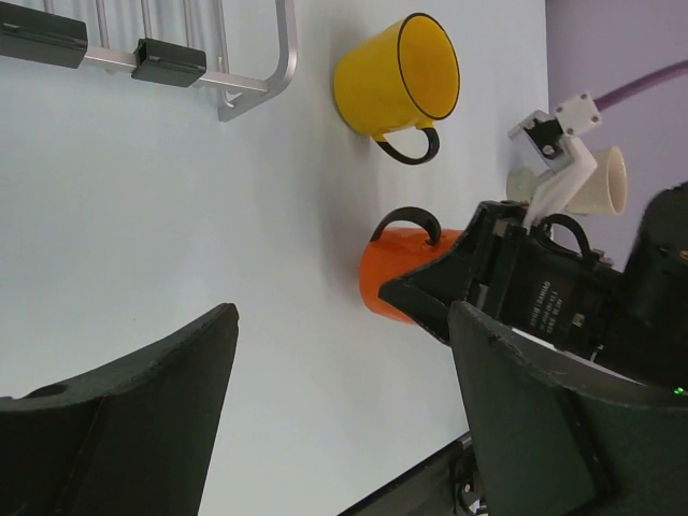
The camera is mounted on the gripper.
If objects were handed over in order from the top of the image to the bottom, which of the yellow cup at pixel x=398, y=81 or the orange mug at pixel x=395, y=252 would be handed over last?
The orange mug
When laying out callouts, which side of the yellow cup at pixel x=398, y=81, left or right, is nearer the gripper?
Left
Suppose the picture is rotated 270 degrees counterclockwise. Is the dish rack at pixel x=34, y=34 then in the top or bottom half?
Top
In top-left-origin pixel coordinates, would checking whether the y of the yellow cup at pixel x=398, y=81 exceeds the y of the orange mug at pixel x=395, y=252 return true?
No
